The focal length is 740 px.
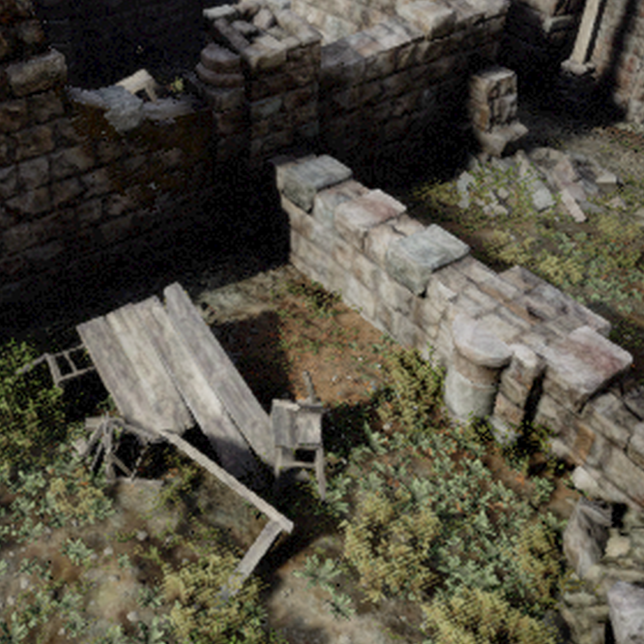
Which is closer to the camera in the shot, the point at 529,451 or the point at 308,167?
the point at 529,451

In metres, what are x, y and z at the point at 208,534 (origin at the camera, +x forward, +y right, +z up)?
(7.99, -1.22, -2.13)

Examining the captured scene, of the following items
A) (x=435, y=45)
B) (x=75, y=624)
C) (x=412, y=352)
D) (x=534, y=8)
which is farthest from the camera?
(x=534, y=8)

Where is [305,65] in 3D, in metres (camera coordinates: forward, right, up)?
(11.00, -0.25, 3.95)

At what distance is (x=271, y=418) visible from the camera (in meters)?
8.81

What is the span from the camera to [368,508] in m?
8.41

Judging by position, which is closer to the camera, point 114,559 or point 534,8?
point 114,559

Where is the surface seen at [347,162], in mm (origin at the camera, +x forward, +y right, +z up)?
(13470, 422, 2945)

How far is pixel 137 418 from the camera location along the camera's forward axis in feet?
29.2

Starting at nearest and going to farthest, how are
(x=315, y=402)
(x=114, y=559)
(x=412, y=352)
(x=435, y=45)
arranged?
(x=114, y=559)
(x=315, y=402)
(x=412, y=352)
(x=435, y=45)

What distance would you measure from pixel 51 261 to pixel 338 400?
15.1 feet

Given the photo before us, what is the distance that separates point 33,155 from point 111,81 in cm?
1021

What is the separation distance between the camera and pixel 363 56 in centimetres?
1220

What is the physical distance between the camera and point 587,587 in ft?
26.5

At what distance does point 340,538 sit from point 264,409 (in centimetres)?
196

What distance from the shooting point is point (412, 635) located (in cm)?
765

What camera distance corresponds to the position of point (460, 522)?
8535mm

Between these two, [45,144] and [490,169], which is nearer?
[45,144]

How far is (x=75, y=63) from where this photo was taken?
58.8ft

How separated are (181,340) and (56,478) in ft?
7.22

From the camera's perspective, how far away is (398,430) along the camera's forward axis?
377 inches

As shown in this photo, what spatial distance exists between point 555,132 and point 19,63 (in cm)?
1204

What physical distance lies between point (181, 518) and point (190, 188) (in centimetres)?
528
